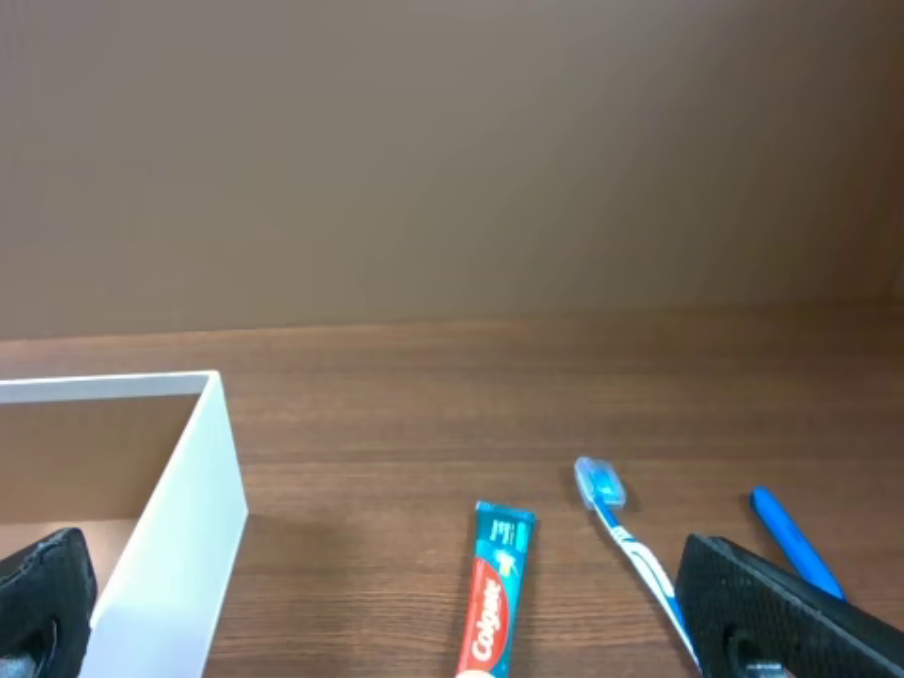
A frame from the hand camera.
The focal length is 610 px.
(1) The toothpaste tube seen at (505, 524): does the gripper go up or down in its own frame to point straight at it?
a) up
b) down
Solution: b
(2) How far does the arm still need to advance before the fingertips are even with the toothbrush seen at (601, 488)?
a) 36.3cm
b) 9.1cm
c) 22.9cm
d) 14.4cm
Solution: c
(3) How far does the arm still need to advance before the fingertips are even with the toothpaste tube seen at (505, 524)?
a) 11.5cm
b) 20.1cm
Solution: b
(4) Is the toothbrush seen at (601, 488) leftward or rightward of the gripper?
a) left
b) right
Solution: b
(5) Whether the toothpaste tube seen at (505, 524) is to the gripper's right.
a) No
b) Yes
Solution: b
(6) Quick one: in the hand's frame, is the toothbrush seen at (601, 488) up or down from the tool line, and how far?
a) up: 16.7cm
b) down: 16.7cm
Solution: b
